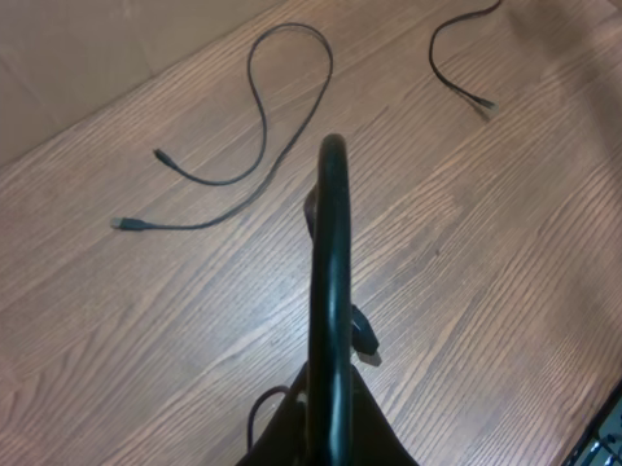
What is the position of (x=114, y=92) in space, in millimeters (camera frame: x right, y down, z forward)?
(-276, -198, 606)

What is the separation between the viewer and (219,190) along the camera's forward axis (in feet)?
1.89

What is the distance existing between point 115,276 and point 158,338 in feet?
0.31

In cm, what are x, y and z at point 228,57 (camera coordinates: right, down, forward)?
(-12.5, -26.8, 65.0)

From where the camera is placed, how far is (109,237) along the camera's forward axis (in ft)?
1.79

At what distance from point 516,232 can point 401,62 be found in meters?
0.32

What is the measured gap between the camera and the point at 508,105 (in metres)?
0.65

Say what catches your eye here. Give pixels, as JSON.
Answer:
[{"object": "held cable", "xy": [253, 417]}]

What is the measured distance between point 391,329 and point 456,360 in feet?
0.29

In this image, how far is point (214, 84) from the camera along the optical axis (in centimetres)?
63.2

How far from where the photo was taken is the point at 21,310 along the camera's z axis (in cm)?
50.9

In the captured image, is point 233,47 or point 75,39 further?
point 233,47

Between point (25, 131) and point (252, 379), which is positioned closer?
point (252, 379)

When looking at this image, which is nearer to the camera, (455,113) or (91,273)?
(91,273)

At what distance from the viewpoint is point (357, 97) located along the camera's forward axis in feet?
2.10

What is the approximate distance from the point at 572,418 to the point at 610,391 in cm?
6.7

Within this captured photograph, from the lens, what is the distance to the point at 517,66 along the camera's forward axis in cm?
68.2

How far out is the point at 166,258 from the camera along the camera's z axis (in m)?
0.54
